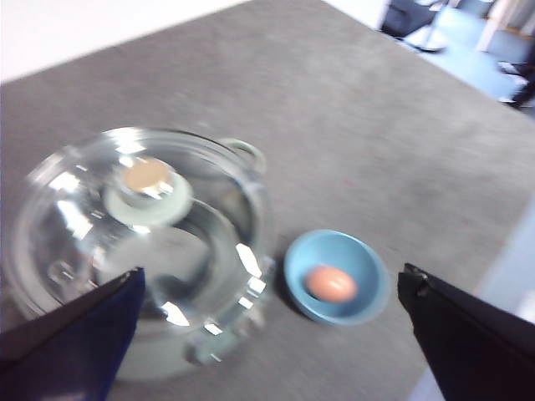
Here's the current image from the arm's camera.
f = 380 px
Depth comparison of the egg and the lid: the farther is the egg.
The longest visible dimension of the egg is 65 mm.
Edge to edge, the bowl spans 130 mm.
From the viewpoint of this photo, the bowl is 478 mm away.
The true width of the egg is 44 mm.
